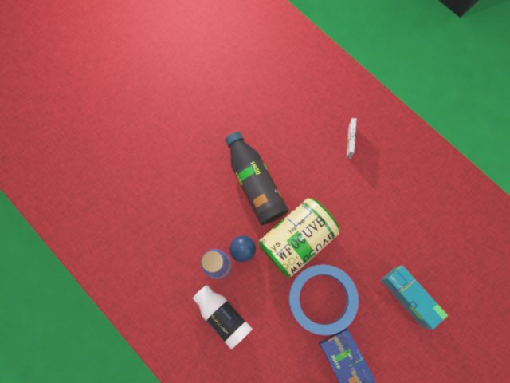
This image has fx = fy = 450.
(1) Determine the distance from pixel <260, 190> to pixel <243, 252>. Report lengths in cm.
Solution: Roughly 10.0 centimetres
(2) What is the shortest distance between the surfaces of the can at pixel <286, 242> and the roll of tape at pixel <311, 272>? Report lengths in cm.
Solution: Roughly 0.7 centimetres
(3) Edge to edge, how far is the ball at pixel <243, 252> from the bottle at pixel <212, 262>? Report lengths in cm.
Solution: Roughly 0.4 centimetres
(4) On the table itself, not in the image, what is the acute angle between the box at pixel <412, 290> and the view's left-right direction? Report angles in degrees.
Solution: Roughly 51 deg
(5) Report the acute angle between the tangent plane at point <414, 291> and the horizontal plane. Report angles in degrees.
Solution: Roughly 0 deg
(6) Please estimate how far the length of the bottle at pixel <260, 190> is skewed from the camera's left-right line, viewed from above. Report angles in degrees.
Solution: Roughly 63 deg
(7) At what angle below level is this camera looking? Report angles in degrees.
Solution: Roughly 76 deg
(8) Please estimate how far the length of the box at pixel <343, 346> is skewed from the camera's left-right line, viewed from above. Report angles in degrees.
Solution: Roughly 63 deg
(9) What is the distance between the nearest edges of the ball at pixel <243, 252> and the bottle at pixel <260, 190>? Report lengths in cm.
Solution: Roughly 2.6 centimetres
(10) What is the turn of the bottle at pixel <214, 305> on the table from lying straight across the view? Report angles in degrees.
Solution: Roughly 47 deg
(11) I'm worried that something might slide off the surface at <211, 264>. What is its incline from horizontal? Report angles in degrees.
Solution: Roughly 0 deg
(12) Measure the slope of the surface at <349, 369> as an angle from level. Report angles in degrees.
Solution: Roughly 0 deg
